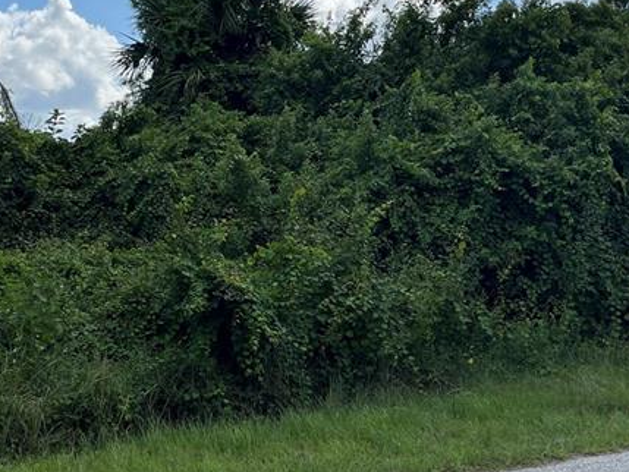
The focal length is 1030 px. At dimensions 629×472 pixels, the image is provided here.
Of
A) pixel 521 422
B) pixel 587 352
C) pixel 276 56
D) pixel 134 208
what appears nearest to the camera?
pixel 521 422

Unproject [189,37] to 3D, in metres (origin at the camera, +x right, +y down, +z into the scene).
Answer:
(-2.79, -4.43, 22.69)

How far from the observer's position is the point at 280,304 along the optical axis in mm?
10328

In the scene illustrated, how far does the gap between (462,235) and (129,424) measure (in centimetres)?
627

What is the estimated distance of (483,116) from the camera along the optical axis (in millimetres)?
15491

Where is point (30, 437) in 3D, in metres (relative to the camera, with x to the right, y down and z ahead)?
(-2.31, 1.63, 8.24)

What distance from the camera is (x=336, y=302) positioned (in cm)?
1067

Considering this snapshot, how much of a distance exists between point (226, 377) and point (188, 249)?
1.37 metres

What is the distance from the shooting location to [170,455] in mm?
7709

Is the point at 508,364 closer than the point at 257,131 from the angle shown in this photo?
Yes

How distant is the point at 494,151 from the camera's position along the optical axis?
1442 cm

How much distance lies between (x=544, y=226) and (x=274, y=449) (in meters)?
7.64

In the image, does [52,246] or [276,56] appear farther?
[276,56]

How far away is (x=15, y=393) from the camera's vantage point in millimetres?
8550

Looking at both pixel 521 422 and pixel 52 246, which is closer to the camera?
pixel 521 422

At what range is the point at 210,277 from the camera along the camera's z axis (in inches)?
391

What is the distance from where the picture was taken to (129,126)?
19.5 metres

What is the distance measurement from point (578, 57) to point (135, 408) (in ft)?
39.5

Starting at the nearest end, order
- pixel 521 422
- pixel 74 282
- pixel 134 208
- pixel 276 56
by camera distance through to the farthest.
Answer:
pixel 521 422
pixel 74 282
pixel 134 208
pixel 276 56

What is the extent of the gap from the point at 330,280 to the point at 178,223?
207 cm

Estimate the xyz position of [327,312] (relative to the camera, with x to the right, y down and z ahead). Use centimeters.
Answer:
(13, 79, 1064)

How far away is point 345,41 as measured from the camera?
2012 cm

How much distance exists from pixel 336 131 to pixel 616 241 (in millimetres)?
4834
